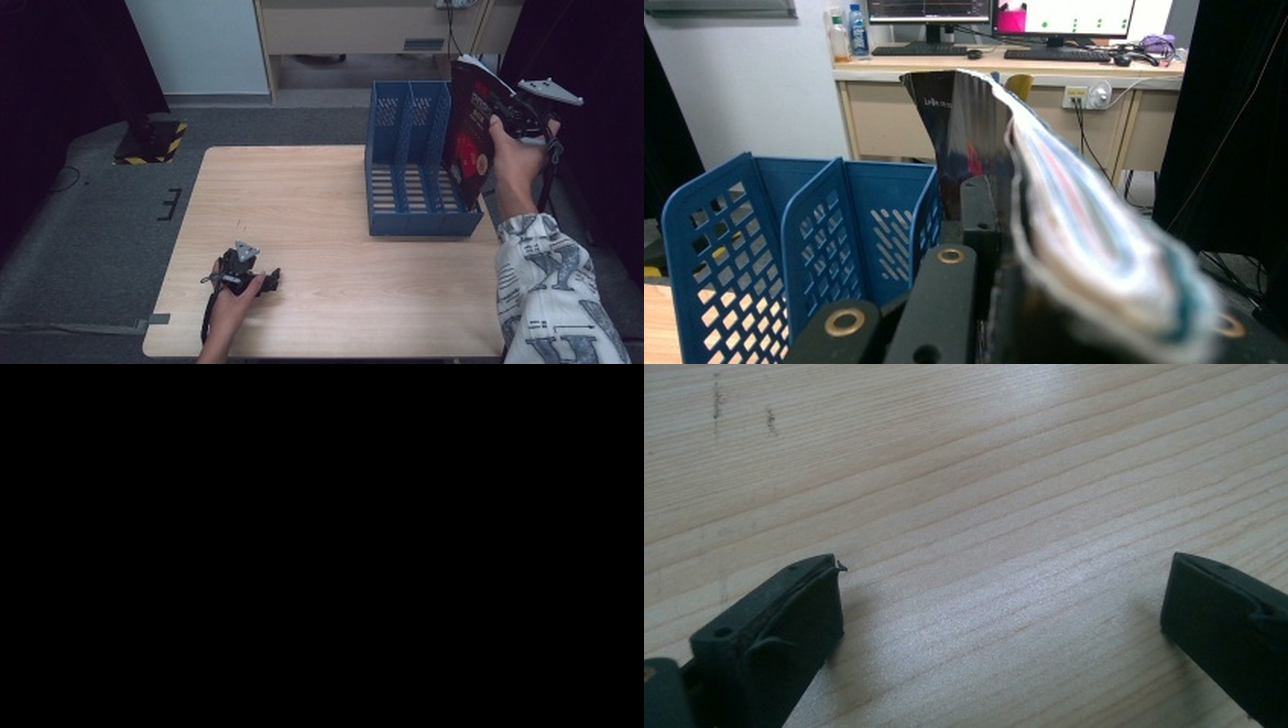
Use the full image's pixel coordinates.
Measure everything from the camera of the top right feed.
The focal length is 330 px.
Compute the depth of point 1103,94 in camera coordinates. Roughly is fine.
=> The depth is 4 feet.
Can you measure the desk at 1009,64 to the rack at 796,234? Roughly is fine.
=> It comes to 4 feet.
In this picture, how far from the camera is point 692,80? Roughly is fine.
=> About 5 feet from the camera.
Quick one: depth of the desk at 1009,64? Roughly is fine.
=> It's about 4 feet away.
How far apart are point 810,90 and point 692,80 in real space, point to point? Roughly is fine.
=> That's roughly 2 feet.
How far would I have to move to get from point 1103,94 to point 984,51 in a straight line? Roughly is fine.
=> My estimate is 2 feet.
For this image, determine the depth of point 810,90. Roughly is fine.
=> Close to 5 feet.
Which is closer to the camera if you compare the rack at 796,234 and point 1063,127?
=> Looks like the rack at 796,234.
